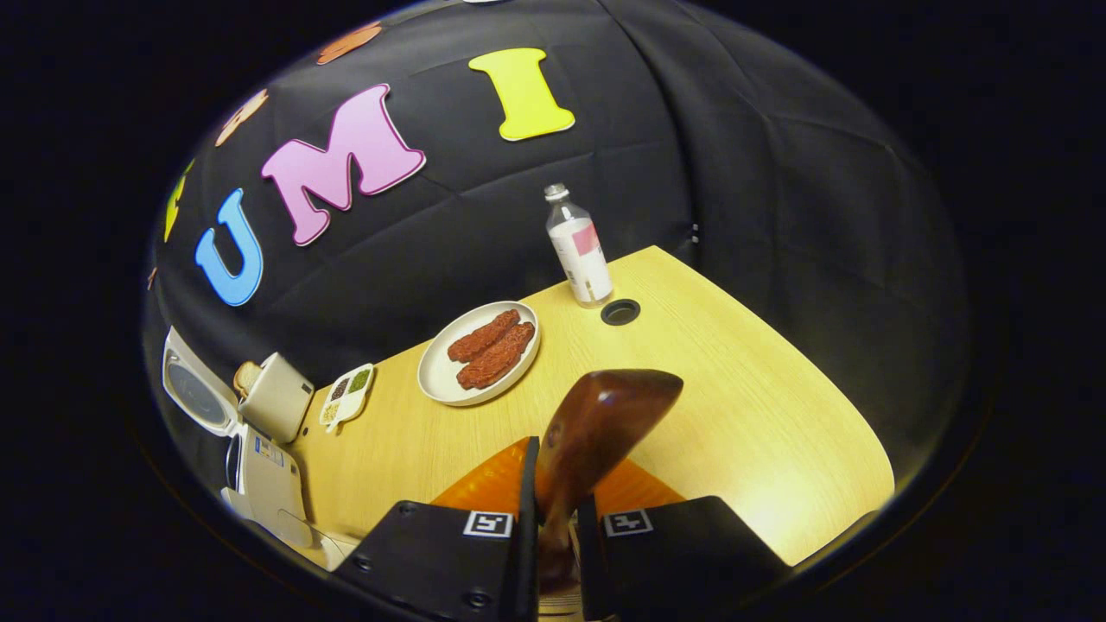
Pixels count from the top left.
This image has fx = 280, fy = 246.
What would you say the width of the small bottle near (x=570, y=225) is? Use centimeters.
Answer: 5.7cm
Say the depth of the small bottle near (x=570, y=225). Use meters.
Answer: 0.316m
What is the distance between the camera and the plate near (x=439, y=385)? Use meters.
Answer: 0.354m
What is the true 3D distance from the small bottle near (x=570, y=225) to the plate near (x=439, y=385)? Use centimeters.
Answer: 29.8cm
